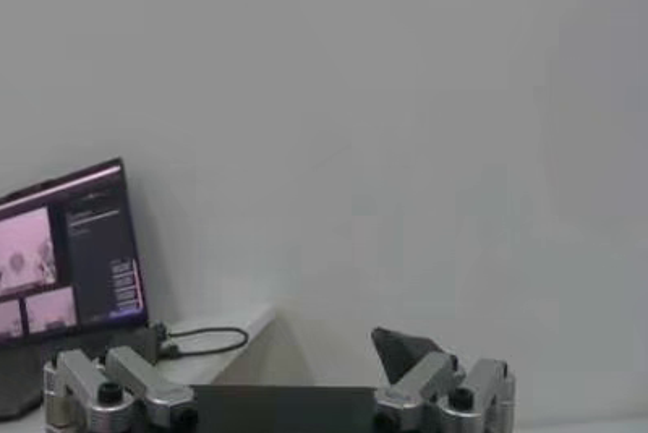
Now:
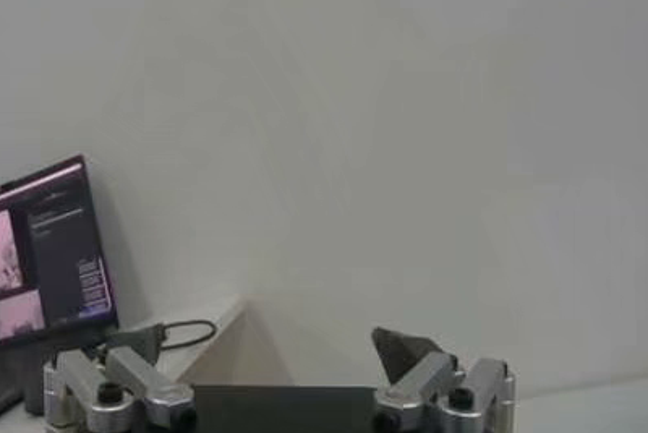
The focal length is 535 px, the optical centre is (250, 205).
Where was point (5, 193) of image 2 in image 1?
[44, 191]
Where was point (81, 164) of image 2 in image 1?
[120, 166]
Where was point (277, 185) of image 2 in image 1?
[314, 196]
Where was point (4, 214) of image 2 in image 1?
[42, 211]
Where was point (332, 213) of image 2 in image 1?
[369, 226]
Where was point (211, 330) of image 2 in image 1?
[242, 337]
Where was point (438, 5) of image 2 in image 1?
[487, 21]
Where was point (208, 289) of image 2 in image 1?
[239, 296]
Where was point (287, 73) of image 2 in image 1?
[329, 84]
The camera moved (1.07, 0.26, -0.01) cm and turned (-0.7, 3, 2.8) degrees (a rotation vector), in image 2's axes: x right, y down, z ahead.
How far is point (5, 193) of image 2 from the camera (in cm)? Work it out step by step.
In image 1: (44, 191)
Lens distortion: small
Without the rotation = (44, 191) rotated by (0.7, -3, -2.8) degrees = (10, 195)
Shift in x = 10 - 5 = 5 px, too small to triangulate
Depth by eye ≈ 84.5 cm
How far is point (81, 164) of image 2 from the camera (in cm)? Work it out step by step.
In image 1: (120, 166)
Lens distortion: small
Without the rotation = (120, 166) rotated by (0.7, -3, -2.8) degrees = (88, 166)
Shift in x = 88 - 81 = 7 px, too small to triangulate
Depth by eye ≈ 79.1 cm
